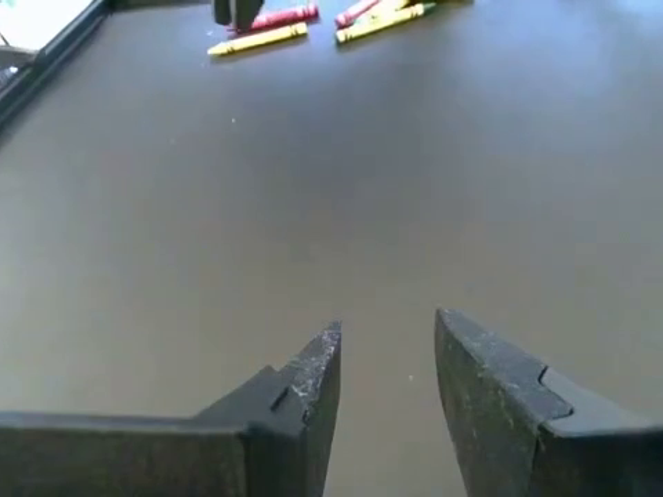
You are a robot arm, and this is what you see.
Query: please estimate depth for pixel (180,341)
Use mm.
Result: Somewhere near 217 mm.
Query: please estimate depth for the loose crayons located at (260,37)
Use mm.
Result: Somewhere near 402 mm.
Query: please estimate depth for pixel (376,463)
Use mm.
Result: Somewhere near 166 mm.
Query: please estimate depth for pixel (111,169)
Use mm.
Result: Somewhere near 324 mm.
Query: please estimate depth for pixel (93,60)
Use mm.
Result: Somewhere near 450 mm.
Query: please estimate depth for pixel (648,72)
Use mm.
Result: Somewhere near 277 mm.
